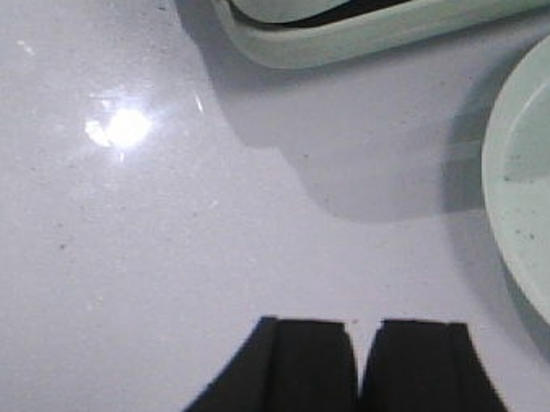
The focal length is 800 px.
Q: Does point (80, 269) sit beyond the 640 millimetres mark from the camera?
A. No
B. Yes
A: A
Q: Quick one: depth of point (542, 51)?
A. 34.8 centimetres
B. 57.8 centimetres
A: A
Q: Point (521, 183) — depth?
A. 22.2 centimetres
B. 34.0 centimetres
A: B
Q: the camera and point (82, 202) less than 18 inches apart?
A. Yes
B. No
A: A
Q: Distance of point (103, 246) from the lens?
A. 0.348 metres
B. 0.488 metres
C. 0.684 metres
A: A
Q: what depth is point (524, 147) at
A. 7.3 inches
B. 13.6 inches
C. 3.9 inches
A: B
